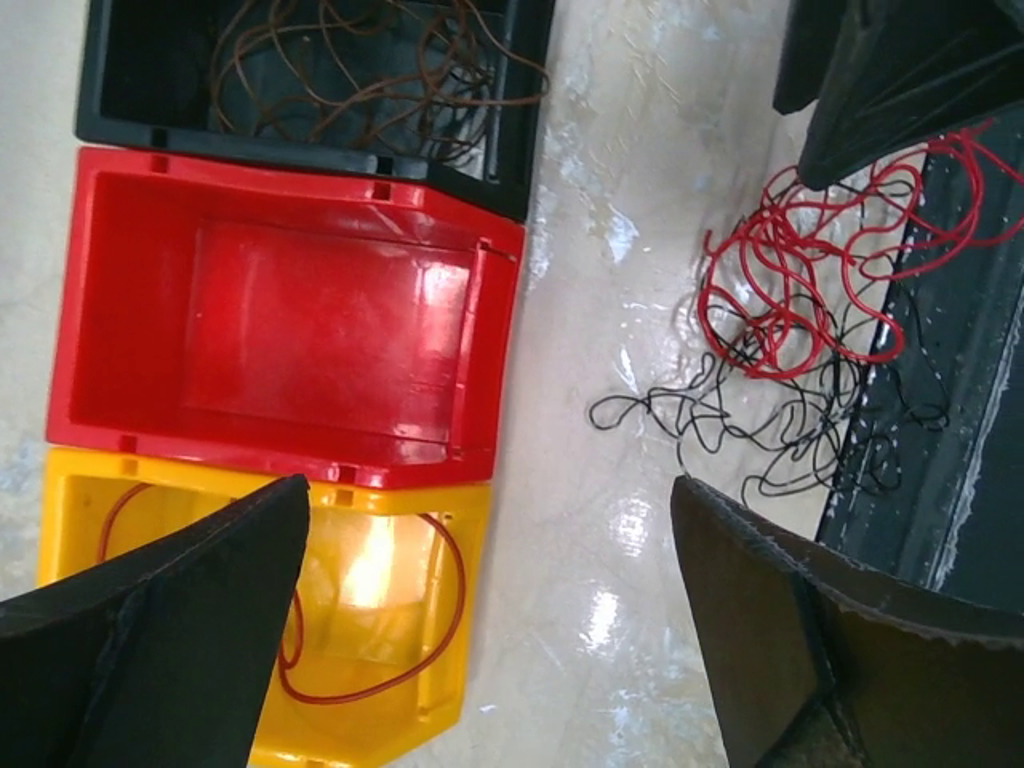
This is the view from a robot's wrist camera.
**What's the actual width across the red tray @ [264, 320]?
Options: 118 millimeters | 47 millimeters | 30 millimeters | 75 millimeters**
118 millimeters

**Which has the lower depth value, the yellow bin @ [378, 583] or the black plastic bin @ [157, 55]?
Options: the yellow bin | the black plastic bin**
the black plastic bin

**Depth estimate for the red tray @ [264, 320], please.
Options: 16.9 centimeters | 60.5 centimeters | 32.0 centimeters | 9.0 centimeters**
32.0 centimeters

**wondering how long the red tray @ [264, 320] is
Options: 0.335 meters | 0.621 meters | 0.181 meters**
0.181 meters

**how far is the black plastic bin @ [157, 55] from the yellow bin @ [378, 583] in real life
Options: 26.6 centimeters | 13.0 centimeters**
26.6 centimeters

